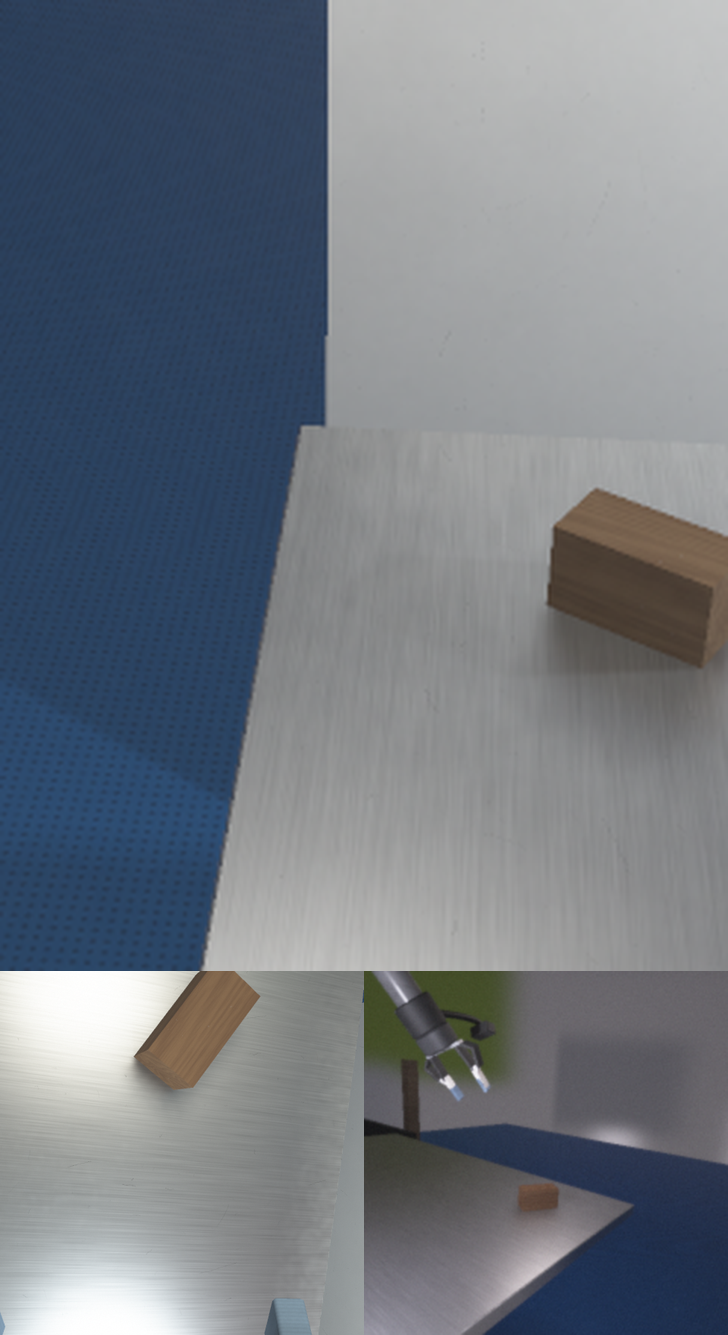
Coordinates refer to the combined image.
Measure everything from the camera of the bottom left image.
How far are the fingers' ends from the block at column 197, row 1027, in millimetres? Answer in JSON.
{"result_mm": 270}

